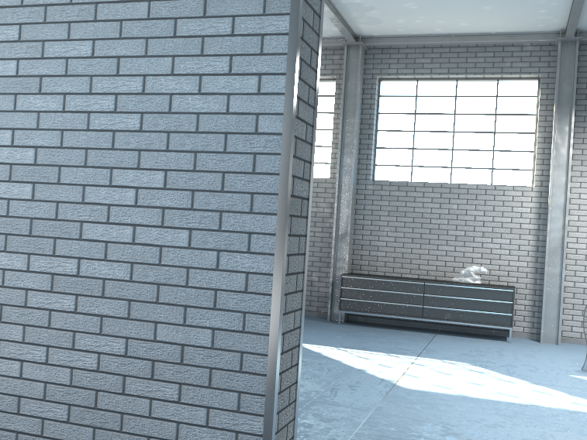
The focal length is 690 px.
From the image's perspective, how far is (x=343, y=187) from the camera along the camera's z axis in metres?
9.66

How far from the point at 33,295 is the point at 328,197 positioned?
7.38 metres

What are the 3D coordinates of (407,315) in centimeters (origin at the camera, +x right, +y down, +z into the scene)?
(150, 126, 903)

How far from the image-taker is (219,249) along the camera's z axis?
98.9 inches

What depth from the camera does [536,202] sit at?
9.08 m

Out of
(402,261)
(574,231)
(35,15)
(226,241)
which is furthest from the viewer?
(402,261)

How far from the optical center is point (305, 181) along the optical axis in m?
2.65

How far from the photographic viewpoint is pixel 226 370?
2490 millimetres

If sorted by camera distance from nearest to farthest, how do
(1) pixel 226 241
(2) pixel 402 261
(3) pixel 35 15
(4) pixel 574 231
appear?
(1) pixel 226 241 → (3) pixel 35 15 → (4) pixel 574 231 → (2) pixel 402 261

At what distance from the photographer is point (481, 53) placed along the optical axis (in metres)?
9.36

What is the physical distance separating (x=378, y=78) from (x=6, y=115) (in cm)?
767

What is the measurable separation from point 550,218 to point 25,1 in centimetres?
749

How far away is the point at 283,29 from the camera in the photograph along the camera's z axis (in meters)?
2.47

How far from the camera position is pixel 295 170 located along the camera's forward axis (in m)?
2.52

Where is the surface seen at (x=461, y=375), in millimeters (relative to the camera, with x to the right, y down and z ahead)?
(1555, 1437, 6351)

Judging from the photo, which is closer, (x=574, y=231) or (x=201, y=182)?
(x=201, y=182)

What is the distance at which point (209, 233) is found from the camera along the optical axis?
8.29 ft

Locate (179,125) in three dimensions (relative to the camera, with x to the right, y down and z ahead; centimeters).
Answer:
(-43, -35, 258)

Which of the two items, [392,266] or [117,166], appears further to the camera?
[392,266]

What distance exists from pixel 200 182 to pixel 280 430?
96cm

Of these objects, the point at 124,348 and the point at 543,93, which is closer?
the point at 124,348

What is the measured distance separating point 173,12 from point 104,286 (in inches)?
42.4

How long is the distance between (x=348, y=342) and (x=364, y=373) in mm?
1668
